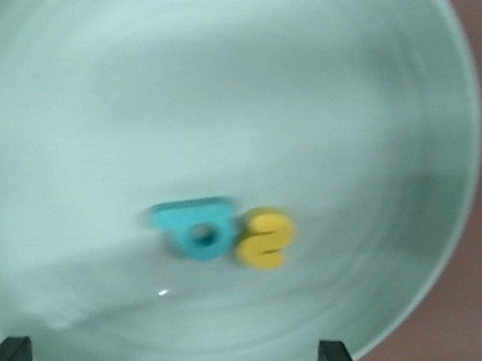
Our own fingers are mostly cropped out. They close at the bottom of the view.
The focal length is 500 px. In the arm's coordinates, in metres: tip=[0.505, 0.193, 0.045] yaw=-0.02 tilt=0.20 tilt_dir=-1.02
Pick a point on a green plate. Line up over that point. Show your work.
Green plate: pixel (184, 53)
Spot straight below the gripper: (172, 281)
Error right in the picture ≈ 0.007 m
Error up in the picture ≈ 0.093 m
Picture right, in the arm's axes = (cos(yaw), sin(yaw)) = (cos(-0.02), sin(-0.02)) = (1.000, -0.020)
Picture up, in the arm's axes = (-sin(yaw), cos(yaw)) = (0.020, 1.000)
Move = error right · picture right + error up · picture up = 0.007 · (1.000, -0.020) + 0.093 · (0.020, 1.000) = (0.009, 0.093) m
Goal = tip + move = (0.505, 0.193) + (0.009, 0.093) = (0.514, 0.286) m
Length of the move = √(0.009² + 0.093²) = 0.093 m
Lined up before moving (within 0.02 m)? 0.093 ≥ 0.02, so no
